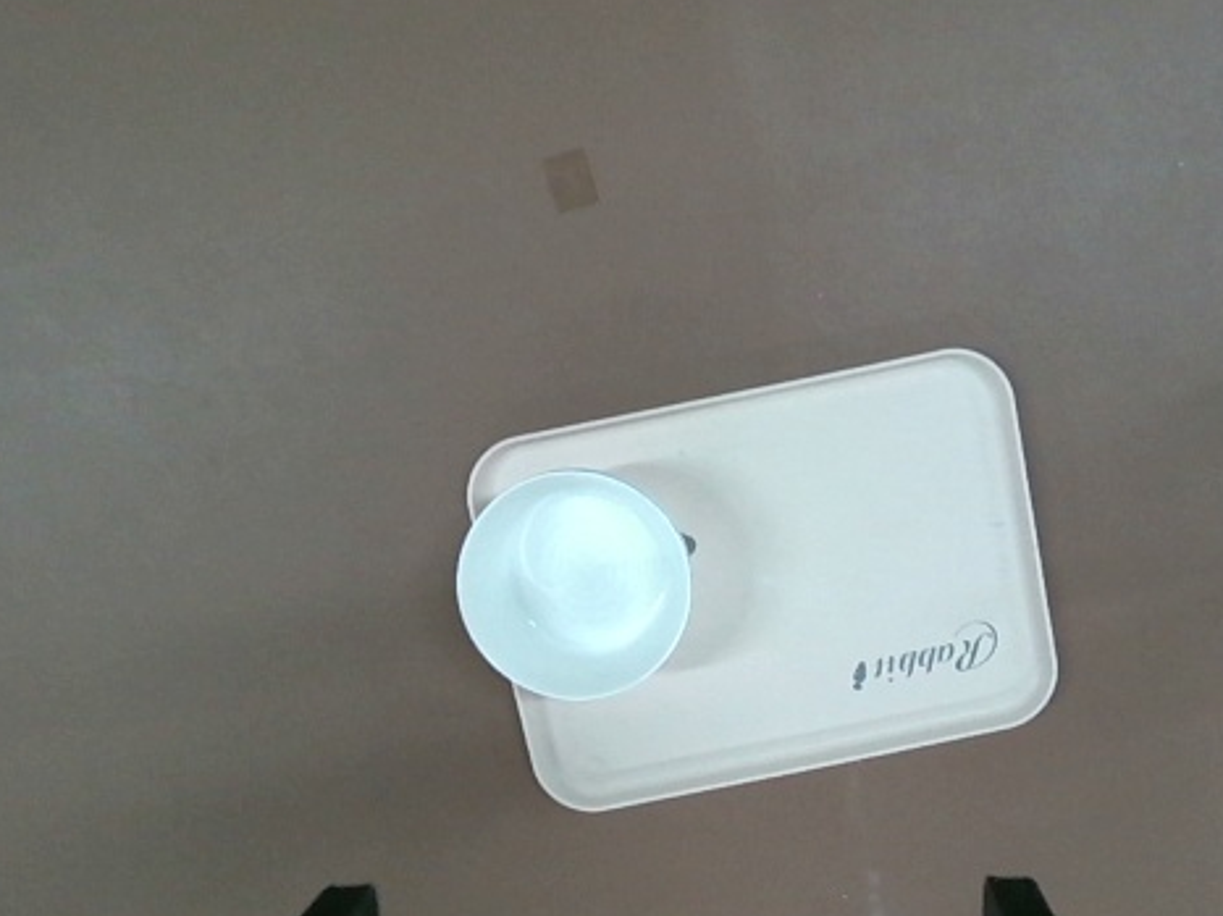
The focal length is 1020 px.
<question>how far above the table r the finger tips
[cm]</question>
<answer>41.2 cm</answer>
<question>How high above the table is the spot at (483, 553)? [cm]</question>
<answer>4.1 cm</answer>
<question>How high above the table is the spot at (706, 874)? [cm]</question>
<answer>0.0 cm</answer>
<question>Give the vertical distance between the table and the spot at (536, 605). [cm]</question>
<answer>1.7 cm</answer>
